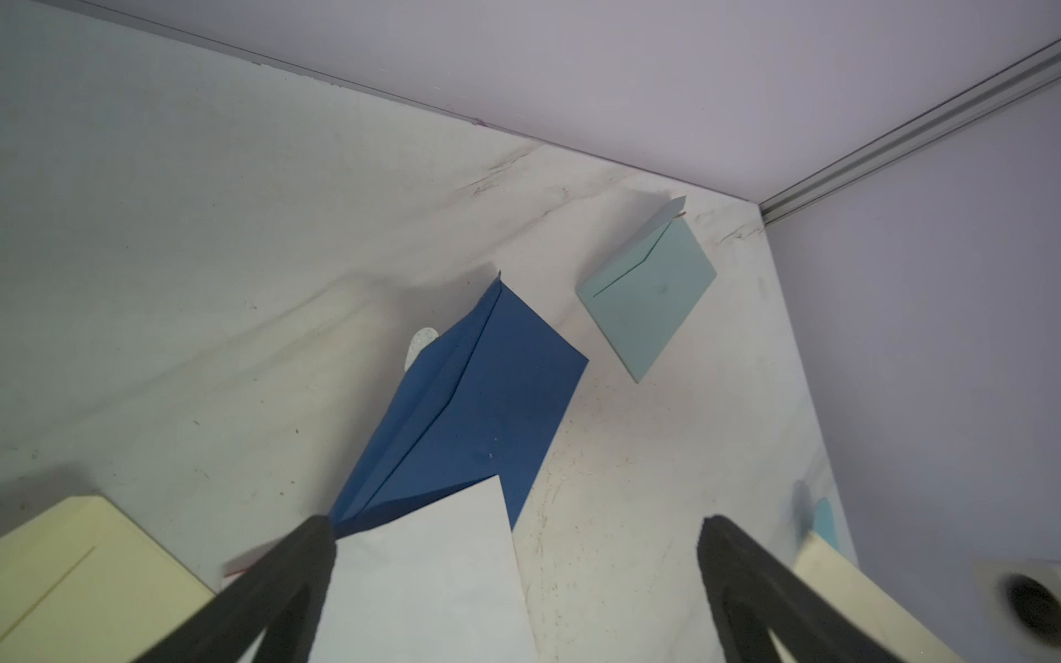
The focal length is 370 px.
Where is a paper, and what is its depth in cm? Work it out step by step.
Position in the image: (642, 293)
Edges: (621, 248), (686, 317)
Apparent size = √((686 − 621)² + (317 − 248)²) = 95 px
True size ≈ 11.4 cm
Depth = focal length × true size / apparent size = 370 × 11.4 / 95 = 44.4 cm
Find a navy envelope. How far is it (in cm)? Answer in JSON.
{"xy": [469, 424], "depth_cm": 28.5}
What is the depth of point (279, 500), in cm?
22.1
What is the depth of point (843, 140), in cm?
50.4
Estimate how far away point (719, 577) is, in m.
0.087
